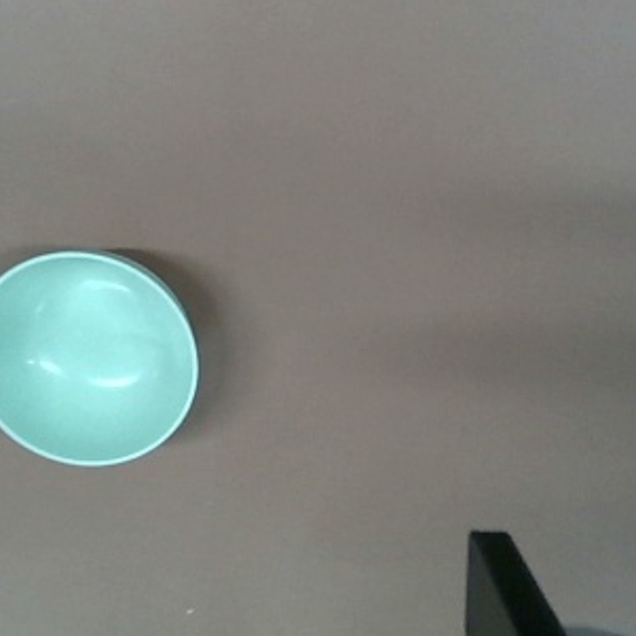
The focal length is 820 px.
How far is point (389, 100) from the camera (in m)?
0.478
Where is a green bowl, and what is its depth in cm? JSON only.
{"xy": [83, 358], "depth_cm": 52.7}
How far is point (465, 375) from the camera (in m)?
0.524
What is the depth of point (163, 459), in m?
0.549
